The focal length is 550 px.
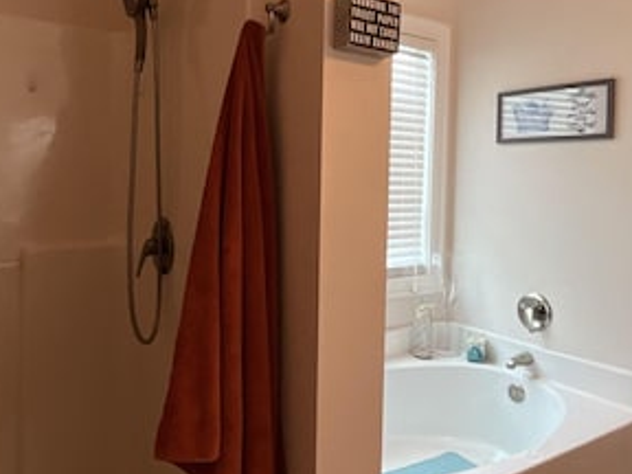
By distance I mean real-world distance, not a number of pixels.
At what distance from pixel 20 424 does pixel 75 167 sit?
0.83 meters

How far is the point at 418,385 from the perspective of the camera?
8.49 ft

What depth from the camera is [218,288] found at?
1082mm

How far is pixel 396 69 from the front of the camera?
2.60 metres

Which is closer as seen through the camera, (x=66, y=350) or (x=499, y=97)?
(x=66, y=350)

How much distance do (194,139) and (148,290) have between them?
559 mm

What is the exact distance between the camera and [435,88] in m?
2.75

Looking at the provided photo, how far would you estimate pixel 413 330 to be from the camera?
9.07 ft

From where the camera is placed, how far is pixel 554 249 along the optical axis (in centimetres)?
244

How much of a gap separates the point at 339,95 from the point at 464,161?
6.18ft

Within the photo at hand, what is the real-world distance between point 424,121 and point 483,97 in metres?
0.30

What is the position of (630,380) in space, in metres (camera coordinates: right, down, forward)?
(1.22, 0.55, 2.22)

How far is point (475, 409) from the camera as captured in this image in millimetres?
2586

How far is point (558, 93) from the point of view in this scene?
2.38 metres

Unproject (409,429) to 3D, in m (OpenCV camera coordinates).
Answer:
(0.42, 0.86, 2.59)

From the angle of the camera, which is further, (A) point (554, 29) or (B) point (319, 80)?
(A) point (554, 29)

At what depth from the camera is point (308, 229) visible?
42.8 inches

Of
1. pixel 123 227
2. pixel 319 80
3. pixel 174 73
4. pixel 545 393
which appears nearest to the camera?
pixel 319 80

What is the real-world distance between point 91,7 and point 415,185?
5.55 ft

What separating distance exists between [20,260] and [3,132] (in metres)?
0.40

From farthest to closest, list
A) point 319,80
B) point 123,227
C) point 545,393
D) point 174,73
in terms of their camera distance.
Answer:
point 545,393, point 123,227, point 174,73, point 319,80

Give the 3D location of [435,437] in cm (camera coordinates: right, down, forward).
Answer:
(55, 91, 262)
